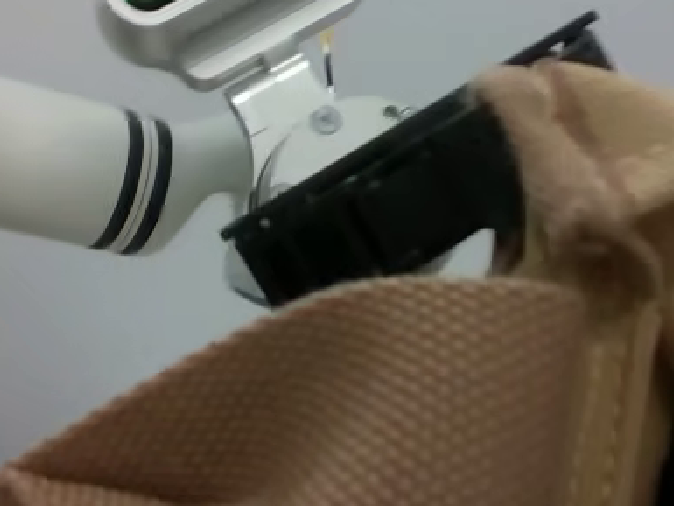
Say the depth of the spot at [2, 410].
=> 79.1 centimeters
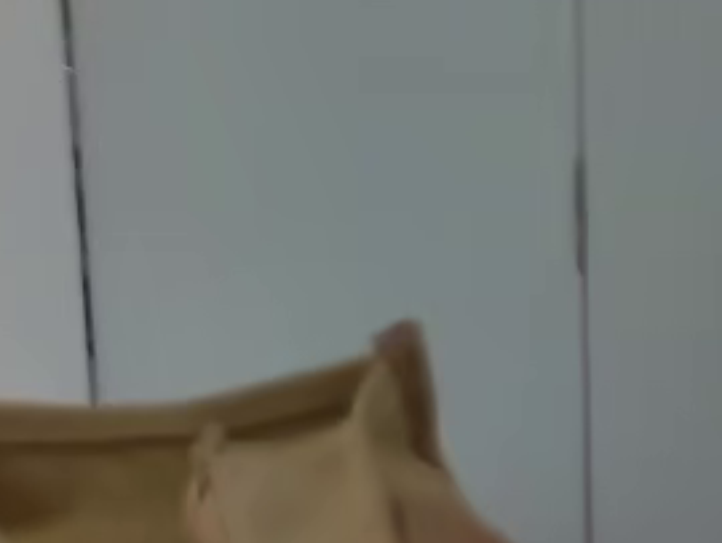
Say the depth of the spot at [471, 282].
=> 76.8 centimeters
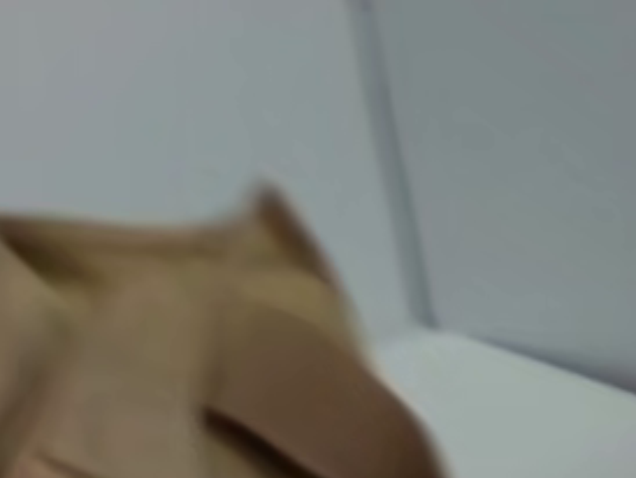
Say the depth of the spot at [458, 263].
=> 104.5 centimeters
